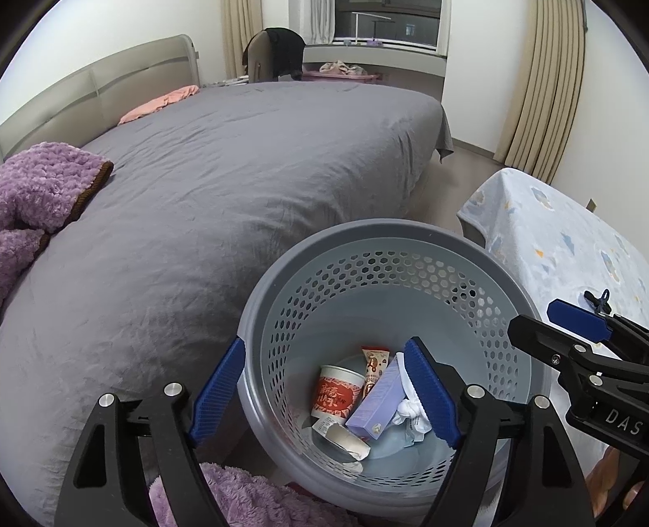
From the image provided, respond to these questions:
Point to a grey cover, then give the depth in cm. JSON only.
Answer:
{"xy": [226, 170], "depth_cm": 32.9}

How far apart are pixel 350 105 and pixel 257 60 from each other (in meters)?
1.408

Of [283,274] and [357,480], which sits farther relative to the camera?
[283,274]

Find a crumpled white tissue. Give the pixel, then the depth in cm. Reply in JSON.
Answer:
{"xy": [411, 413], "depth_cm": 28.4}

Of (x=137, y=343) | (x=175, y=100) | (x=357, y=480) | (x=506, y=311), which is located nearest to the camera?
(x=357, y=480)

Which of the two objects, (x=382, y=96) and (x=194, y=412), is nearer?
(x=194, y=412)

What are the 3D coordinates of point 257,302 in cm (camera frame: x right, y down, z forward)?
(-5.2, 3.0, 19.1)

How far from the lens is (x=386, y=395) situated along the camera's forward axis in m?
0.310

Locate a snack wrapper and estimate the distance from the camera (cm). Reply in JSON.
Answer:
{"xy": [372, 364], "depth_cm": 37.0}

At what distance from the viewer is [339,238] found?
0.834 ft

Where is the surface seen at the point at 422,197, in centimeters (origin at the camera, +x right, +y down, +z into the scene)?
(50.0, -34.5, 120.7)

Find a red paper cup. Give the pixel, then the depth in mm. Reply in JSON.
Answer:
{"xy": [335, 395], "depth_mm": 323}

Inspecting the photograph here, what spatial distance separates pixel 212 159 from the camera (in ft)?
1.191

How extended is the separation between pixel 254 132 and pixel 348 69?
2.094 metres

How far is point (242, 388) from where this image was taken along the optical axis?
0.474 feet

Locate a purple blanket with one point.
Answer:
(40, 190)

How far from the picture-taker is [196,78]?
1.594 metres

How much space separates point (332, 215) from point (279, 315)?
185 mm

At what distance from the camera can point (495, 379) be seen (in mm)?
202

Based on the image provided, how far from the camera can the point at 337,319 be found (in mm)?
326

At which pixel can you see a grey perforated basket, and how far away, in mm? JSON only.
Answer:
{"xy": [378, 231], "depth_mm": 263}

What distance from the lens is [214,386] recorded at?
0.076m

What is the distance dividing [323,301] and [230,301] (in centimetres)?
10.9
